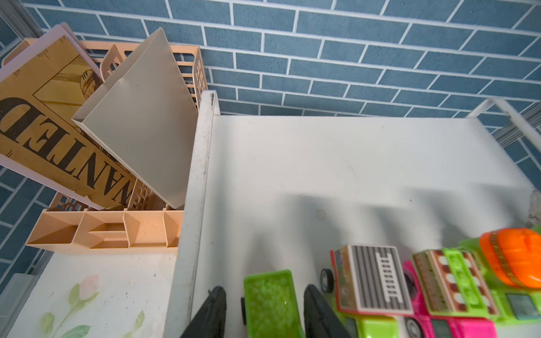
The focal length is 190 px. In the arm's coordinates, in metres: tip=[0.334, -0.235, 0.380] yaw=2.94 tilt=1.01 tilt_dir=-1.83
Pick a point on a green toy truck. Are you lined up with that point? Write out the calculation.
Green toy truck: at (270, 304)
Going straight down, the gripper lands at: (264, 288)
Offset right in the image ~ 0.002 m
Offset up in the image ~ -0.006 m
Image right, in the arm's axes = (cos(yaw), sin(yaw)) = (cos(2.94), sin(2.94)) = (-0.980, 0.200)
Image up, in the arm's axes = (-sin(yaw), cos(yaw)) = (-0.200, -0.980)
Move = offset right * image right + offset up * image up = 0.002 * (-0.980, 0.200) + (-0.006) * (-0.200, -0.980) = (-0.001, 0.006) m
New position = tip + move = (0.334, -0.235) + (-0.001, 0.006) = (0.333, -0.229) m
Length of the move = sqrt((-0.001)**2 + 0.006**2) = 0.006 m
Lined up (within 0.02 m)? 0.006 < 0.02, so yes
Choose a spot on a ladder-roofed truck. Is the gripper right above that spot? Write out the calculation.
Ladder-roofed truck: at (370, 281)
Going straight down, the gripper lands at: (264, 288)
Offset right in the image ~ 0.050 m
Offset up in the image ~ 0.003 m
Image right, in the arm's axes = (cos(yaw), sin(yaw)) = (cos(2.94), sin(2.94)) = (-0.980, 0.200)
Image up, in the arm's axes = (-sin(yaw), cos(yaw)) = (-0.200, -0.980)
Move = offset right * image right + offset up * image up = 0.050 * (-0.980, 0.200) + 0.003 * (-0.200, -0.980) = (-0.050, 0.007) m
New position = tip + move = (0.334, -0.235) + (-0.050, 0.007) = (0.284, -0.228) m
Length of the move = sqrt((-0.050)**2 + 0.007**2) = 0.050 m
Lined up (within 0.02 m)? 0.050 >= 0.02, so no
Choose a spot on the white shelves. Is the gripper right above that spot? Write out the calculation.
White shelves: at (322, 161)
Going straight down, the gripper lands at: (264, 288)
Offset right in the image ~ 0.055 m
Offset up in the image ~ 0.096 m
Image right, in the arm's axes = (cos(yaw), sin(yaw)) = (cos(2.94), sin(2.94)) = (-0.980, 0.200)
Image up, in the arm's axes = (-sin(yaw), cos(yaw)) = (-0.200, -0.980)
Move = offset right * image right + offset up * image up = 0.055 * (-0.980, 0.200) + 0.096 * (-0.200, -0.980) = (-0.073, -0.083) m
New position = tip + move = (0.334, -0.235) + (-0.073, -0.083) = (0.261, -0.318) m
Length of the move = sqrt((-0.073)**2 + (-0.083)**2) = 0.111 m
Lined up (within 0.02 m)? 0.111 >= 0.02, so no
